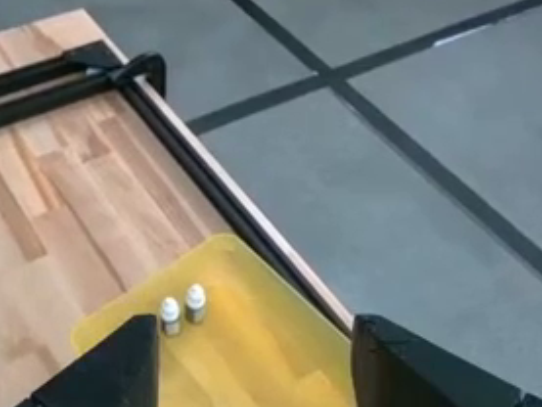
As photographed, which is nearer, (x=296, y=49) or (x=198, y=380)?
(x=198, y=380)

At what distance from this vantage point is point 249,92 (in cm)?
224.1

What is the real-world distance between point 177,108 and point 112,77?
1.347m

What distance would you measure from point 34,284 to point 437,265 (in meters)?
1.414

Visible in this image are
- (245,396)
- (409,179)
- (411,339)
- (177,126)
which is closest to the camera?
(411,339)

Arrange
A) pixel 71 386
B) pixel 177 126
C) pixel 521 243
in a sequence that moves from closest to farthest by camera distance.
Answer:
pixel 71 386
pixel 177 126
pixel 521 243

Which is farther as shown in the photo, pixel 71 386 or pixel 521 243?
pixel 521 243

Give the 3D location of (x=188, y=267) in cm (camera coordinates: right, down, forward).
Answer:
(-7.8, 5.9, 58.8)

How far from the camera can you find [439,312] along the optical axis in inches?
67.86

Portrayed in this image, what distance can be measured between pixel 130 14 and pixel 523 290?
170.5cm

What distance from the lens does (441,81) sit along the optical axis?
2426 millimetres

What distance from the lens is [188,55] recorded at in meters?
2.339

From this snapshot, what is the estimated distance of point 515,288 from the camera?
1816 mm

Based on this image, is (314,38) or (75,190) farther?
(314,38)

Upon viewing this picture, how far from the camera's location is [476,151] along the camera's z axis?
218.9cm

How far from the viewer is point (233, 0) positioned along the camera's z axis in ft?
8.625

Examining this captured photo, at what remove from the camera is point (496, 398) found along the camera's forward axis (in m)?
0.079

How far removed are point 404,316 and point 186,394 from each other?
1.225 m

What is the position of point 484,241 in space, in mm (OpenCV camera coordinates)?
(614, 114, 1920)

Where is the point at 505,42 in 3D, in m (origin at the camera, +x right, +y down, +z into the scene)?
(0.920, -0.635, 2.660)

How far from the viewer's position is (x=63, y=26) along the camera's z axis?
0.889 meters

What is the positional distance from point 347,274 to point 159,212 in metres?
1.137

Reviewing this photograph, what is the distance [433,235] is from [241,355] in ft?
4.621
